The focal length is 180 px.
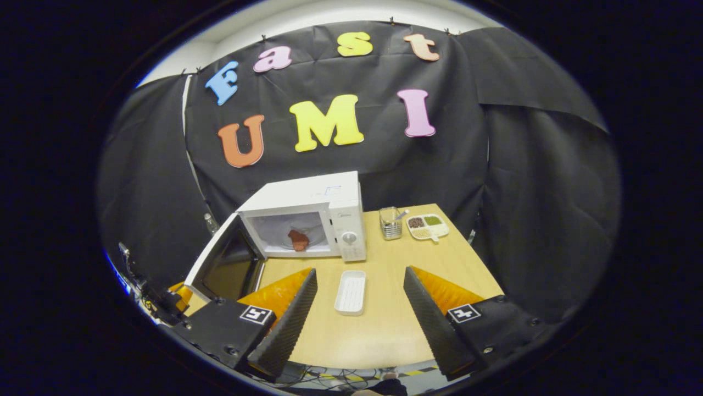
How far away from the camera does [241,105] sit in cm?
69.7

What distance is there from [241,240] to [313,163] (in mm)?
592

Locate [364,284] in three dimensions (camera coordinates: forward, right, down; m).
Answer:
(0.445, 0.028, 0.262)

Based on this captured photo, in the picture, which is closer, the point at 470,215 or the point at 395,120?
the point at 395,120

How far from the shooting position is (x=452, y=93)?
0.663m

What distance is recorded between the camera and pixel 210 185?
876 mm

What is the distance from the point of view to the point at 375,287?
467 millimetres

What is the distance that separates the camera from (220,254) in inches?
14.28

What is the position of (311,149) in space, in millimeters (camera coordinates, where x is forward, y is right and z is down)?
(878, -228, -322)

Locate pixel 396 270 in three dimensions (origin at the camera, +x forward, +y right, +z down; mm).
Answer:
(522, 137, 250)

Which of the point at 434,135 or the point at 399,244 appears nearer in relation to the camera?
the point at 399,244

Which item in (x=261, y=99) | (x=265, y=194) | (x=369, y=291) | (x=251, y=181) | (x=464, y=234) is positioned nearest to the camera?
(x=369, y=291)

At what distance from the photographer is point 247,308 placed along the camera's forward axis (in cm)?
6.3

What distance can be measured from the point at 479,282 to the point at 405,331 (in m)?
0.281

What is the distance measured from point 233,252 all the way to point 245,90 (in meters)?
0.969

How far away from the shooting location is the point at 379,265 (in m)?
0.554

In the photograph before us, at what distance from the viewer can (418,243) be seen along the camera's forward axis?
624mm

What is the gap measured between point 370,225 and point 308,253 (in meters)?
0.316

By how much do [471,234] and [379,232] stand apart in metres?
0.872

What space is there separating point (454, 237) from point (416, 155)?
1.686ft

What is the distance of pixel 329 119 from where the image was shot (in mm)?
812

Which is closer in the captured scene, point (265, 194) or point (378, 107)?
point (265, 194)

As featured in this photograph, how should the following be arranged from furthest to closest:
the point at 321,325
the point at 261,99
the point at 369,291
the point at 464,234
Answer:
the point at 464,234, the point at 261,99, the point at 369,291, the point at 321,325
